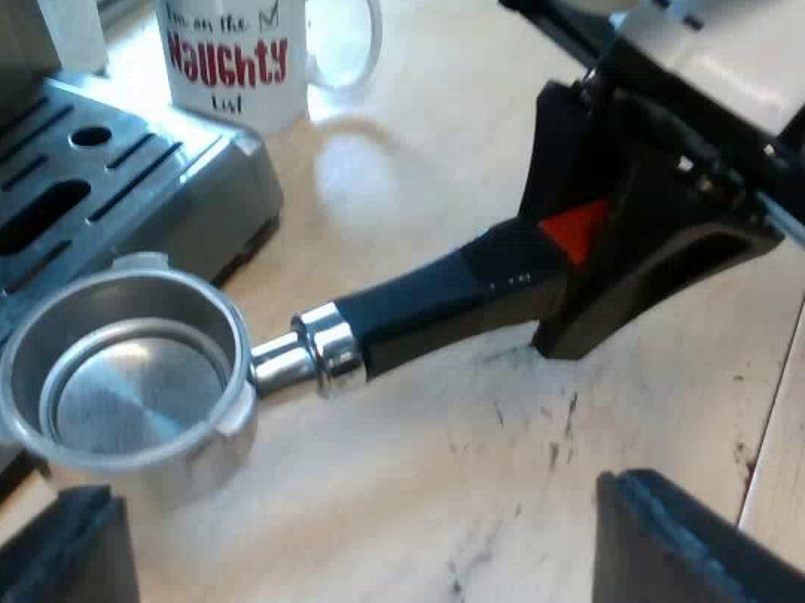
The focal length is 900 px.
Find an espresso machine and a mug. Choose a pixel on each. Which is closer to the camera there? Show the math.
Espresso machine: pixel (31, 204), depth ≈ 38.4 cm
Mug: pixel (232, 40), depth ≈ 47.1 cm
Depths: 38.4 < 47.1
Closer: espresso machine
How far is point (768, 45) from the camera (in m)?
0.22
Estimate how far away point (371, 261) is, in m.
0.45
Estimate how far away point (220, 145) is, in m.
0.41
